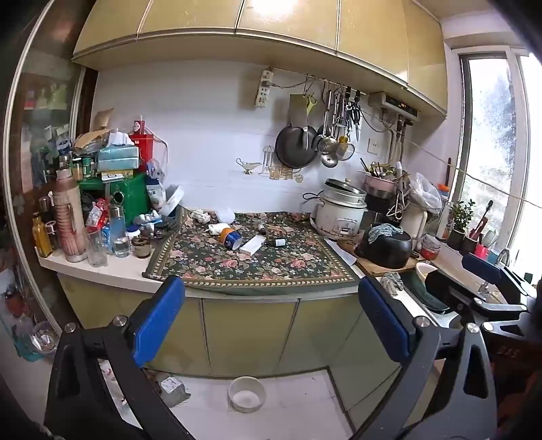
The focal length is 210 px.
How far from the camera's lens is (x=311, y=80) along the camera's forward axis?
0.834 m

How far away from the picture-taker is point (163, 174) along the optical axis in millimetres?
804

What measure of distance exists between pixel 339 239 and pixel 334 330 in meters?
0.425

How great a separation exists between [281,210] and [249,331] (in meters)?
0.636

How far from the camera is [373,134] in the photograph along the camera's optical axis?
40.21 inches

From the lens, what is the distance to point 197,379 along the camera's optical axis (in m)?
0.818

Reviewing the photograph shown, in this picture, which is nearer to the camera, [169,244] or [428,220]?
[169,244]

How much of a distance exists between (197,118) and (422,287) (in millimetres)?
1207

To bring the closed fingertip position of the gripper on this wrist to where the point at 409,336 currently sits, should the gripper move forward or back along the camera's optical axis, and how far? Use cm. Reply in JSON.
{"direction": "back", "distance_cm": 7.0}

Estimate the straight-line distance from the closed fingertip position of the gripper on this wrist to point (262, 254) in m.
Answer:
0.655

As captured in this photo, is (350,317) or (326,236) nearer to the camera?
(350,317)

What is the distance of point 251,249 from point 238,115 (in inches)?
23.91

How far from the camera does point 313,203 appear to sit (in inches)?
44.38

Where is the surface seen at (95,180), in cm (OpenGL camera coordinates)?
(-69.0, 15.0, -59.5)

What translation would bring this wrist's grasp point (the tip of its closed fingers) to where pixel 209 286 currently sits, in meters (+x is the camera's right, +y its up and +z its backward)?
(-0.177, -0.162, -0.431)

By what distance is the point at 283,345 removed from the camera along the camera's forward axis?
2.494 feet

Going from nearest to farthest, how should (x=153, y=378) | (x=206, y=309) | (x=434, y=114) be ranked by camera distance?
(x=206, y=309) → (x=153, y=378) → (x=434, y=114)

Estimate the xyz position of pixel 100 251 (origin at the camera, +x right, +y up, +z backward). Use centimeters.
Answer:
(-55.7, -10.9, -50.4)

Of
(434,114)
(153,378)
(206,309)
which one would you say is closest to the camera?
(206,309)

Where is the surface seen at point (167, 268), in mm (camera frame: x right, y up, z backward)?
(-329, -160, -593)

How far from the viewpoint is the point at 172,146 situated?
862mm

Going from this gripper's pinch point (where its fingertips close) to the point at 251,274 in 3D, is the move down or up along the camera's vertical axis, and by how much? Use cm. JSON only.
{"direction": "down", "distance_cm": 14.6}

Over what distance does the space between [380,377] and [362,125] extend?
1.218 metres

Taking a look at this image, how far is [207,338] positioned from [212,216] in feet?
1.893

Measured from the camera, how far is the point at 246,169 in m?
0.985

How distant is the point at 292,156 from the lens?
94.4 centimetres

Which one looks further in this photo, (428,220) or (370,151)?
(370,151)
